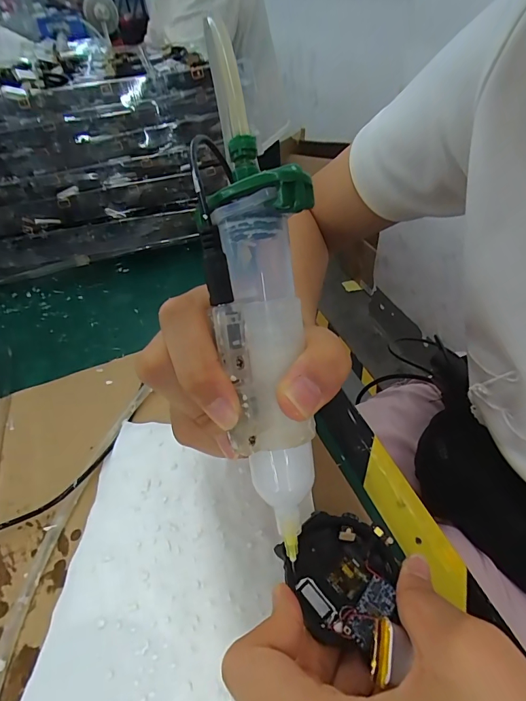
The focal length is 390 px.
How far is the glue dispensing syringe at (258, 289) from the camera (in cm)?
13.9
